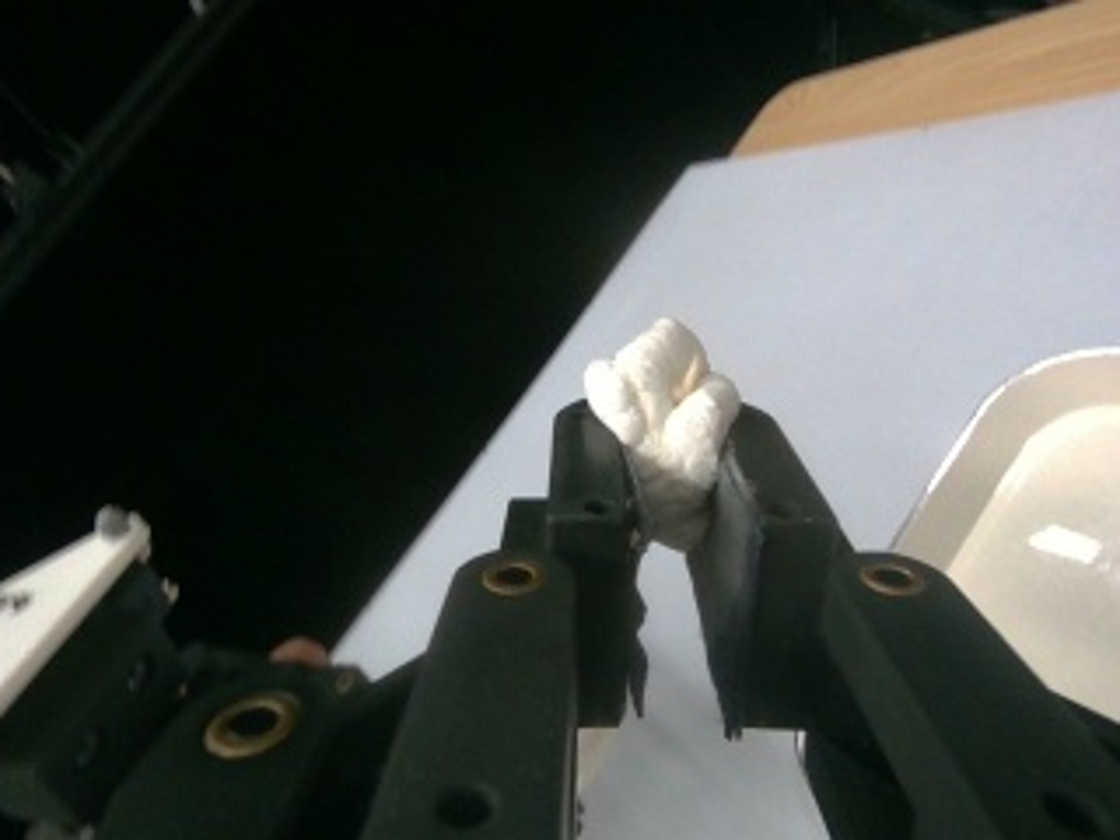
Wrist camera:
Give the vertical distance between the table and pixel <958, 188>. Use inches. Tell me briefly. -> Its height is 0.0 inches.
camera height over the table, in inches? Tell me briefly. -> The camera is at 8.3 inches.
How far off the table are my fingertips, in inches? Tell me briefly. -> The tips are 5.8 inches up.
